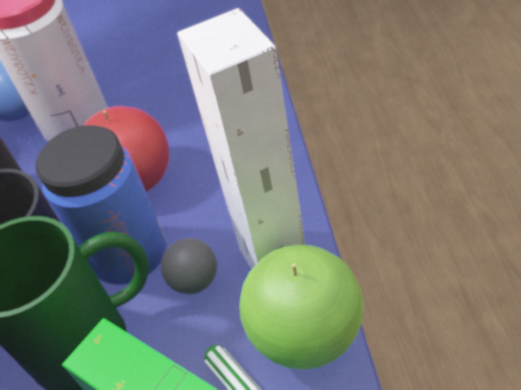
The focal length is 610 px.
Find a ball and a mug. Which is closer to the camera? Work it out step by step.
Ball: at (189, 266), depth ≈ 44.4 cm
Mug: at (65, 304), depth ≈ 37.3 cm
Compare the depths: 37.3 < 44.4
Closer to the camera: mug
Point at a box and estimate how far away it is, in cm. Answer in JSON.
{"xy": [246, 130], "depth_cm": 34.7}
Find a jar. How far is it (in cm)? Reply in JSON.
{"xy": [100, 197], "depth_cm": 41.1}
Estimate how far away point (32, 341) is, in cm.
37.6
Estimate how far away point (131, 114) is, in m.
0.516
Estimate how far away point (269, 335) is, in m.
0.376
